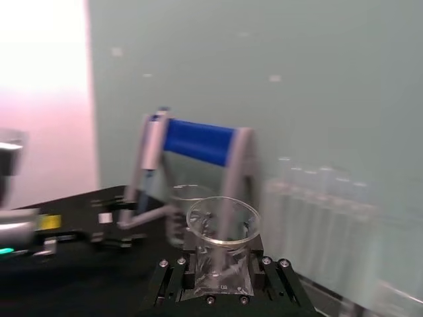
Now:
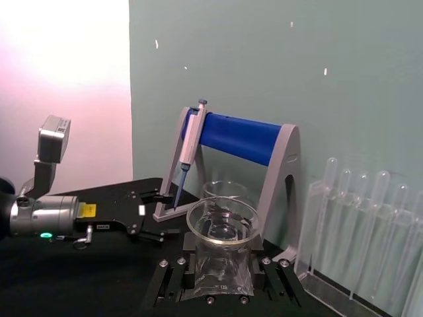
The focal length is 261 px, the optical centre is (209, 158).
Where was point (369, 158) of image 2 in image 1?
[317, 156]
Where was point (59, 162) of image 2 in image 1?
[15, 174]
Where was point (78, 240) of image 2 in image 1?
[40, 253]
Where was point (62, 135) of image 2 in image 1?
[17, 147]
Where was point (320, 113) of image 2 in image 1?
[273, 116]
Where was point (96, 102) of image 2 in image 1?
[55, 111]
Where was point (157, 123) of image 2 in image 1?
[121, 130]
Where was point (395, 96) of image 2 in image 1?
[335, 99]
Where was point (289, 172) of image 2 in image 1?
[247, 172]
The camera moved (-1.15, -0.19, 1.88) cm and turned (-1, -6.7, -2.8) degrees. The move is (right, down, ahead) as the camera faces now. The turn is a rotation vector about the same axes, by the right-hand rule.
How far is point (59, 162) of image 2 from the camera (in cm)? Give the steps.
Same point in image 1: (15, 174)
Lens distortion: small
With the camera's turn undone = (15, 174) rotated by (1, 6.7, 2.8) degrees = (58, 160)
Disparity in y = 160 - 162 = -2 px, too small to triangulate
Depth: about 29.6 cm
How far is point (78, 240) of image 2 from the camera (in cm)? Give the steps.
Same point in image 1: (40, 253)
Lens distortion: small
With the camera's turn undone = (40, 253) rotated by (1, 6.7, 2.8) degrees = (77, 235)
Disparity in y = 235 - 240 = -5 px, too small to triangulate
Depth: about 35.1 cm
